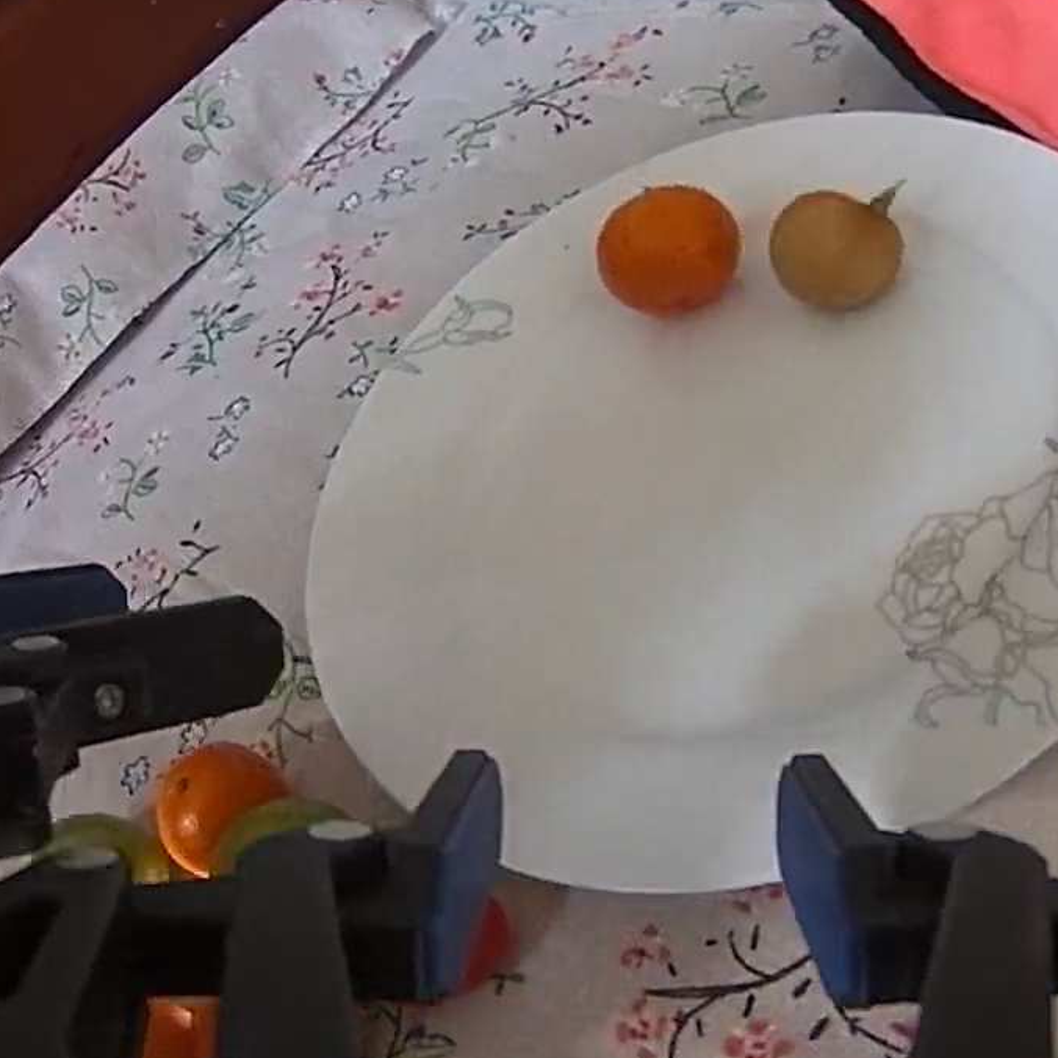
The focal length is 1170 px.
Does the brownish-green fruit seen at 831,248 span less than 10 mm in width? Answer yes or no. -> no
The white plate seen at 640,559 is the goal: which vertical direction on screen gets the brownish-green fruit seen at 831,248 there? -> down
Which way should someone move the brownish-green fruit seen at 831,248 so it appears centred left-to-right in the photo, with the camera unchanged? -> left
